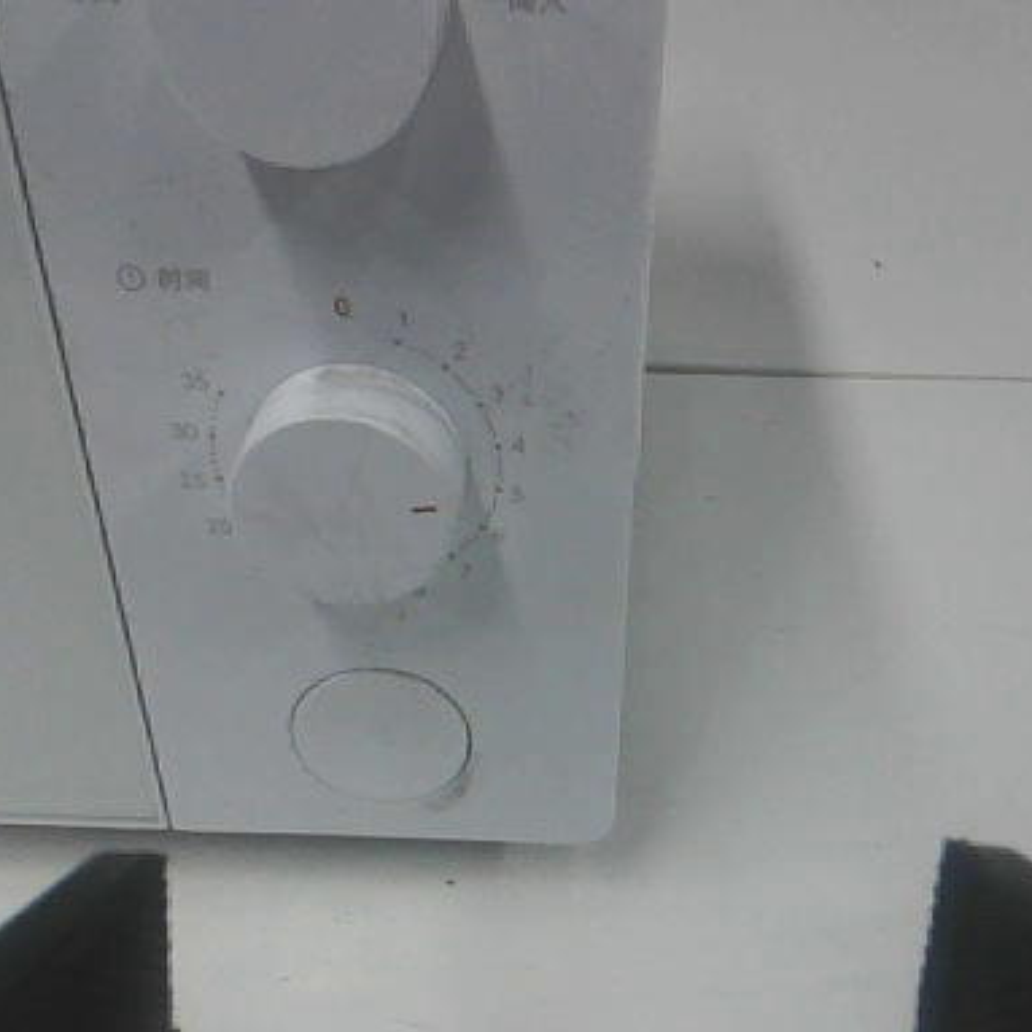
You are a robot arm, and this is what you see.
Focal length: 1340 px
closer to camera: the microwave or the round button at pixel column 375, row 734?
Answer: microwave
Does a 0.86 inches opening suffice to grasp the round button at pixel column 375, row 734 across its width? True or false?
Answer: False
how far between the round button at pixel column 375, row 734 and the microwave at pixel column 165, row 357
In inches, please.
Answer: 3.3
